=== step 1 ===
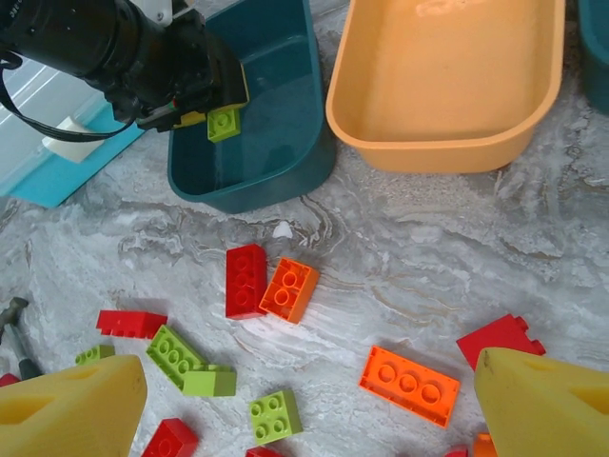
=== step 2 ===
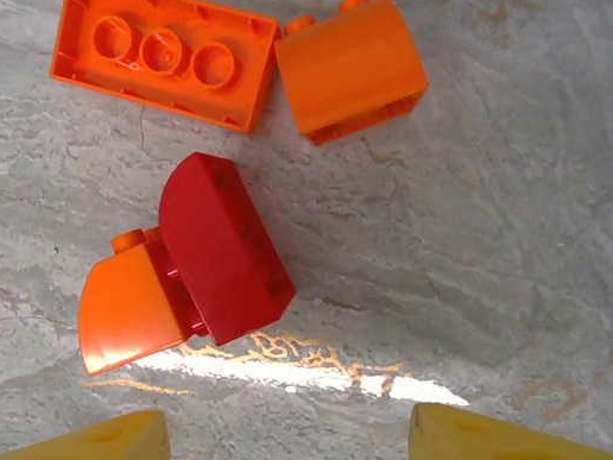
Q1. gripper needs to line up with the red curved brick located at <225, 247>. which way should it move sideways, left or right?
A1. left

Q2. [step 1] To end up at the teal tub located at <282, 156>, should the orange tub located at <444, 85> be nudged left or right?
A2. left

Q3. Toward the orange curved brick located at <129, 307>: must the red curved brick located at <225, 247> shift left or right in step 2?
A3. left

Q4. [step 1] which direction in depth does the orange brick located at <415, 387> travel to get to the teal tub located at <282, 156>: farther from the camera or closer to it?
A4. farther

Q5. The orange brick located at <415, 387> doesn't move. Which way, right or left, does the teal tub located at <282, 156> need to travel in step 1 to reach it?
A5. right

